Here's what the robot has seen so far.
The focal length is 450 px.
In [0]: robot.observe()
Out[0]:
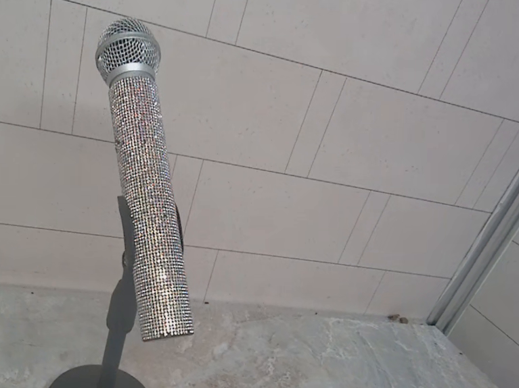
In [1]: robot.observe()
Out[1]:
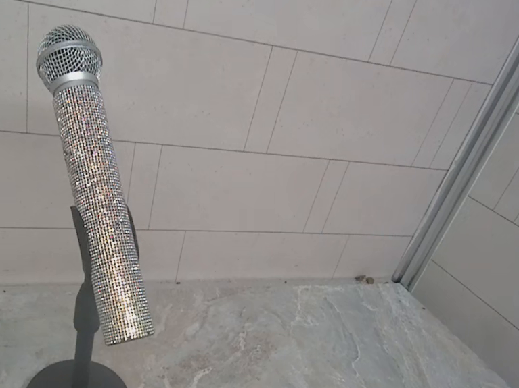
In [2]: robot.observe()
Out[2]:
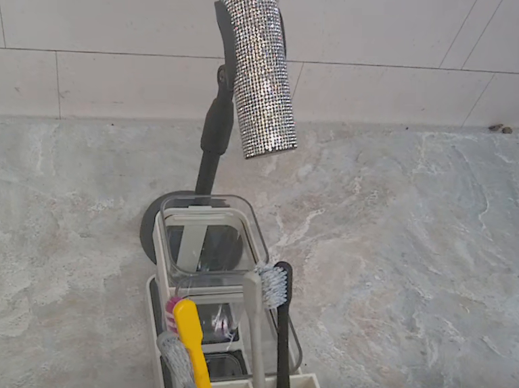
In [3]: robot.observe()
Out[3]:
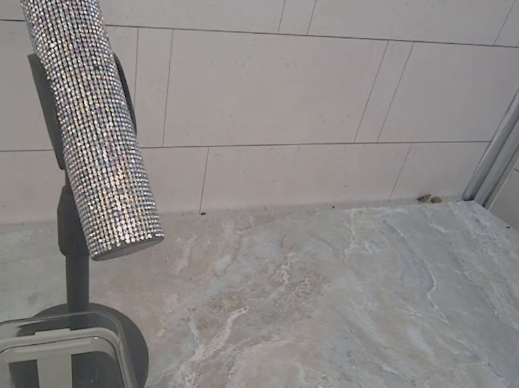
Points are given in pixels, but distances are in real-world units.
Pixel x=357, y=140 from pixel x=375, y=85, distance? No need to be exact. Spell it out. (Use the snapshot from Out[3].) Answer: three inches
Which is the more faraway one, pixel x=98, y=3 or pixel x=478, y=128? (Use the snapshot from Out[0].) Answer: pixel x=478, y=128
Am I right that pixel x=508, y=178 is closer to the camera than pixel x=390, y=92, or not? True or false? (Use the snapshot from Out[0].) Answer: false
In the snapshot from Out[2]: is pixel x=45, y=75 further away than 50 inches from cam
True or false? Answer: false
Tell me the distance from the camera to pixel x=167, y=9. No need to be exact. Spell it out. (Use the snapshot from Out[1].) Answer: twenty inches
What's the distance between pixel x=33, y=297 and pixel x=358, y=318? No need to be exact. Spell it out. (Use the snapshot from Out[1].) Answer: nineteen inches
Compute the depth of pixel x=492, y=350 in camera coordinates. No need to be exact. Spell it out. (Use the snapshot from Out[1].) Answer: thirty inches
